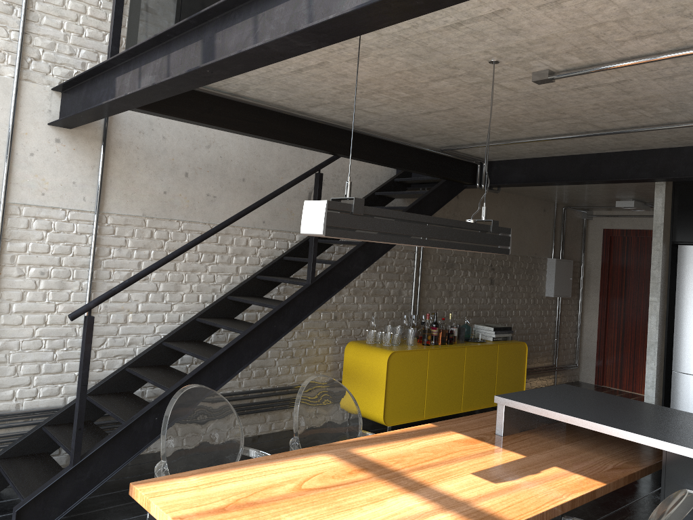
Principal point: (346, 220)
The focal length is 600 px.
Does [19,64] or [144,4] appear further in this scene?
[19,64]

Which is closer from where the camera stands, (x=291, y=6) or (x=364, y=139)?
(x=291, y=6)

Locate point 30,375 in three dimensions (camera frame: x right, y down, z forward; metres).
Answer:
(-2.04, 0.99, 3.86)

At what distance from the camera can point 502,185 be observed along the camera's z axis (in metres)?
5.10

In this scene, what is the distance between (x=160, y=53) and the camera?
281cm

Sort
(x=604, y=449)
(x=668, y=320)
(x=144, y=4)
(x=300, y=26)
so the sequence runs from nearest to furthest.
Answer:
(x=300, y=26)
(x=604, y=449)
(x=144, y=4)
(x=668, y=320)

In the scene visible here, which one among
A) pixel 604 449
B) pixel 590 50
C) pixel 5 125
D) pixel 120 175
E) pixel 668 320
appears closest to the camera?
pixel 590 50

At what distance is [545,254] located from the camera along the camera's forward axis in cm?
800

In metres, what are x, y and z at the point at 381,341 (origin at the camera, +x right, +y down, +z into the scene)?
(0.32, 1.11, 5.53)

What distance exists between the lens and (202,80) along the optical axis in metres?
2.54

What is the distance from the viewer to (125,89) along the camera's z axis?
311 centimetres

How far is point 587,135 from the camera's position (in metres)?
3.84

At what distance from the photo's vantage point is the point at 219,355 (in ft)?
12.2

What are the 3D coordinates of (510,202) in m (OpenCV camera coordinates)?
(2.04, -0.23, 7.45)

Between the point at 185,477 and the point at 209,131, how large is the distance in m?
3.06

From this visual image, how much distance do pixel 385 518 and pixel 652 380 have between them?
3957mm

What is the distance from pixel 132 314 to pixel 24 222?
966 mm

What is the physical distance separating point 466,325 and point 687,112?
355 centimetres

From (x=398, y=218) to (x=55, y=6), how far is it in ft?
10.1

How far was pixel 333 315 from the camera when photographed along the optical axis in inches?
218

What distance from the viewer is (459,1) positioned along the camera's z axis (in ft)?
5.15

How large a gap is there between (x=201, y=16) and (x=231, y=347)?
2.12 meters

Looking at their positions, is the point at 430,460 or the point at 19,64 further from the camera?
the point at 19,64
